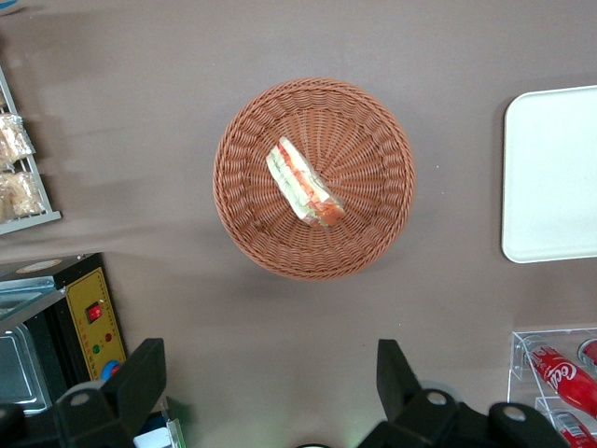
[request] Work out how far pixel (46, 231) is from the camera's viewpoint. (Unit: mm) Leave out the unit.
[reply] 613
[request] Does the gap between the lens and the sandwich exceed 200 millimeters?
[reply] yep
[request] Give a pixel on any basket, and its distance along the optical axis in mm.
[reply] (373, 234), 562 millimeters
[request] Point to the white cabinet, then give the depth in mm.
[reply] can't see any white cabinet
